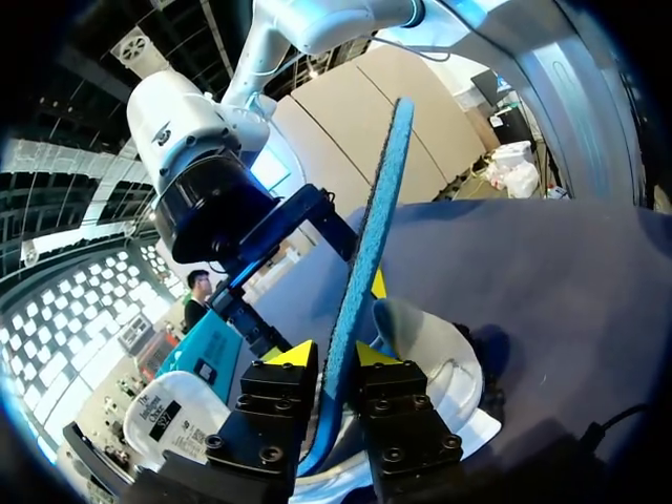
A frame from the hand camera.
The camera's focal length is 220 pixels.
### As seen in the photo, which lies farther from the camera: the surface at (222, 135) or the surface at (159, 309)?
the surface at (159, 309)

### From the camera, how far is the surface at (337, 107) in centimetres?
183 cm

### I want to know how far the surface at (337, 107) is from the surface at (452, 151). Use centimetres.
139 cm

